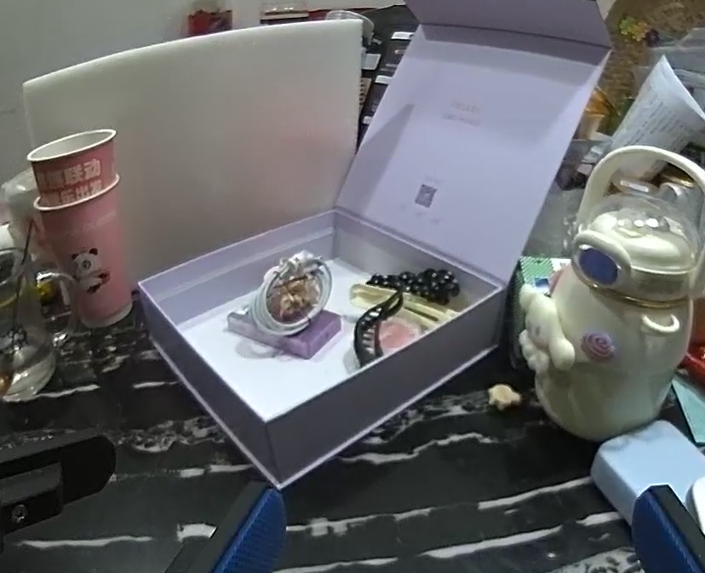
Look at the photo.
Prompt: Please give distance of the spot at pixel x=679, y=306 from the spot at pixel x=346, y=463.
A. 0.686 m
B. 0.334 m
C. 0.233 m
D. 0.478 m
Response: C. 0.233 m

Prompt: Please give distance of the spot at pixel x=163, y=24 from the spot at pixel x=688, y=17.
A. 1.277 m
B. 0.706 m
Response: B. 0.706 m

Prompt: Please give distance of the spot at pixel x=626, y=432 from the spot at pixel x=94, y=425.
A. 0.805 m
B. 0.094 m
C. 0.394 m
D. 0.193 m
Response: C. 0.394 m

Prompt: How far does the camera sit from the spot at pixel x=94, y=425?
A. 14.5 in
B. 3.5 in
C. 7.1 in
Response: A. 14.5 in

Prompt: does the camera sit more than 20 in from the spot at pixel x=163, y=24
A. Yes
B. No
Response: A. Yes

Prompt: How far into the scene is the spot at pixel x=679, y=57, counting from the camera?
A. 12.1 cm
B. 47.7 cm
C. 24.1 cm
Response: B. 47.7 cm

